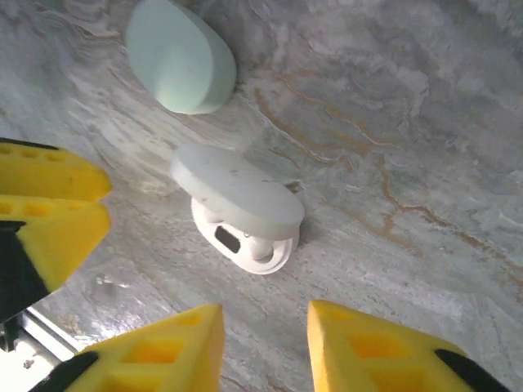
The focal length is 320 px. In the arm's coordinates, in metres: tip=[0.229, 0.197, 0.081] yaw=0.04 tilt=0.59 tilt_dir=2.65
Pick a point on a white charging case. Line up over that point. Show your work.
White charging case: at (246, 212)
Going straight down, the gripper lands at: (336, 251)
Error right in the picture ≈ -0.015 m
Error up in the picture ≈ 0.028 m
Picture right, in the arm's axes = (cos(yaw), sin(yaw)) = (cos(0.04), sin(0.04)) = (0.999, 0.040)
Picture up, in the arm's axes = (-sin(yaw), cos(yaw)) = (-0.040, 0.999)
Move = error right * picture right + error up * picture up = -0.015 * (0.999, 0.040) + 0.028 * (-0.040, 0.999) = (-0.016, 0.027) m
Goal = tip + move = (0.229, 0.197) + (-0.016, 0.027) = (0.213, 0.224) m
Distance to move = sqrt((-0.016)^2 + 0.027^2) = 0.031 m
Lined up already (within 0.02 m)? 0.031 >= 0.02, so no
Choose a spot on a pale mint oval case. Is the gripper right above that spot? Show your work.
Pale mint oval case: at (181, 60)
Going straight down, the gripper lands at: (336, 251)
Error right in the picture ≈ -0.062 m
Error up in the picture ≈ 0.089 m
Picture right, in the arm's axes = (cos(yaw), sin(yaw)) = (cos(0.04), sin(0.04)) = (0.999, 0.040)
Picture up, in the arm's axes = (-sin(yaw), cos(yaw)) = (-0.040, 0.999)
Move = error right * picture right + error up * picture up = -0.062 * (0.999, 0.040) + 0.089 * (-0.040, 0.999) = (-0.065, 0.086) m
Goal = tip + move = (0.229, 0.197) + (-0.065, 0.086) = (0.164, 0.283) m
Distance to move = sqrt((-0.065)^2 + 0.086^2) = 0.108 m
Lined up (within 0.02 m)? 0.108 >= 0.02, so no
